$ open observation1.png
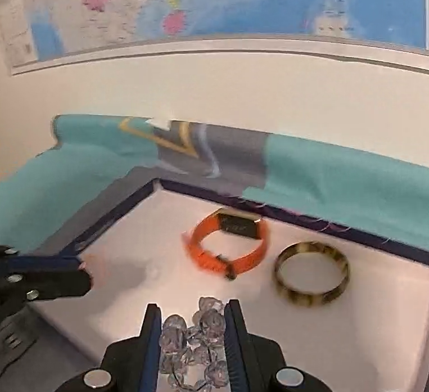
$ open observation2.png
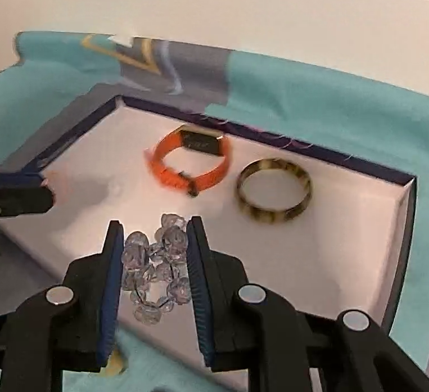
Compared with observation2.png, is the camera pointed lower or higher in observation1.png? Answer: Higher.
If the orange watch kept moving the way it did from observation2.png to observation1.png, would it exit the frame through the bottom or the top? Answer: The bottom.
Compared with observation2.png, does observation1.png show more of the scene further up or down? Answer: Up.
